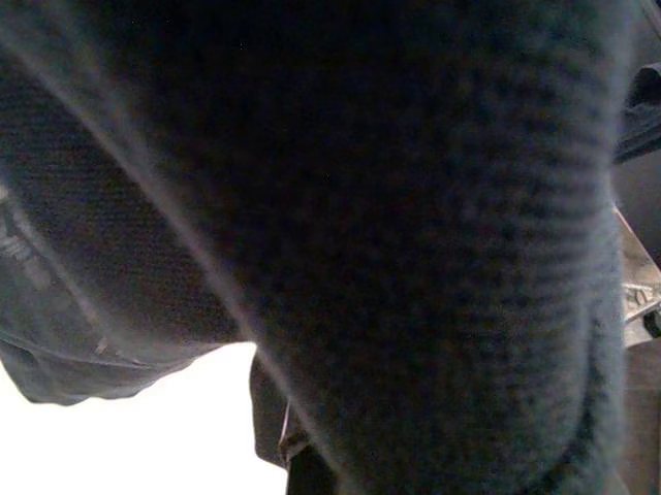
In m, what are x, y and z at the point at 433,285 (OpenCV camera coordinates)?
(0.016, 0.007, 0.067)

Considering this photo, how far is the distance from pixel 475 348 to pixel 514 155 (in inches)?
1.24

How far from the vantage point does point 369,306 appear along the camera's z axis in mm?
69

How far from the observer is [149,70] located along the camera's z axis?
68mm

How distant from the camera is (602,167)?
6.8 cm

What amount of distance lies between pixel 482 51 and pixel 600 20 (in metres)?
0.019

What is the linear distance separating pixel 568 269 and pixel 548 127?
0.024m

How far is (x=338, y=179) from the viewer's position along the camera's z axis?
66 millimetres

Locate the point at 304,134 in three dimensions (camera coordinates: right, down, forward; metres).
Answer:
(-0.004, -0.017, 0.066)

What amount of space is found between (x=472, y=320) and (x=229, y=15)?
0.203 feet

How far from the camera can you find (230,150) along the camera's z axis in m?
0.068

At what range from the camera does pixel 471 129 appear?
6.3cm

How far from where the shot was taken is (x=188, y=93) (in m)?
0.067

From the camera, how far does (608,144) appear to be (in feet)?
0.223

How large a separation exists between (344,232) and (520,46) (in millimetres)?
38

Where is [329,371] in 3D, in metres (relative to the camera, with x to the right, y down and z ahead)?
(0.000, 0.023, 0.075)

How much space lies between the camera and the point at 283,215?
2.70 inches
